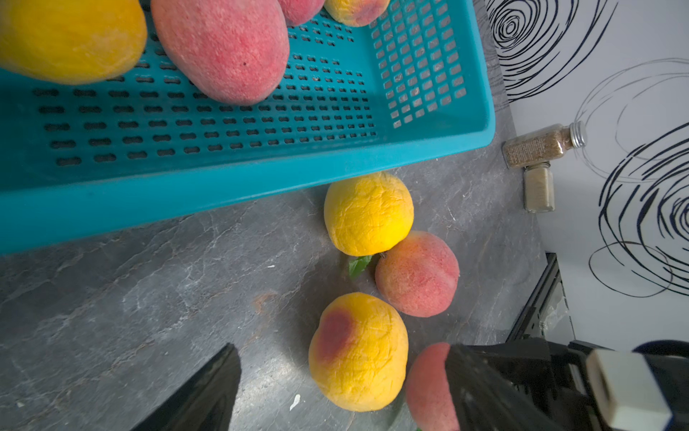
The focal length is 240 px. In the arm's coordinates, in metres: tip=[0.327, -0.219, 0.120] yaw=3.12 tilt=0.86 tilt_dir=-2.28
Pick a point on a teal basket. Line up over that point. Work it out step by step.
Teal basket: pixel (125, 151)
Where the gripper would land: (255, 307)
Offset right in the image ≈ -0.085 m
Offset up in the image ≈ 0.097 m
Image right, in the arm's axes = (cos(yaw), sin(yaw)) = (cos(3.12), sin(3.12)) = (-1.000, 0.022)
Image up, in the arm's axes = (-sin(yaw), cos(yaw)) = (-0.022, -1.000)
Move = offset right * image right + offset up * image up = -0.085 * (-1.000, 0.022) + 0.097 * (-0.022, -1.000) = (0.083, -0.099) m
New position = tip + move = (0.327, -0.219) + (0.083, -0.099) = (0.410, -0.318) m
Distance to move = sqrt(0.083^2 + (-0.099)^2) = 0.129 m
Lined up before moving (within 0.02 m)? 0.129 >= 0.02, so no
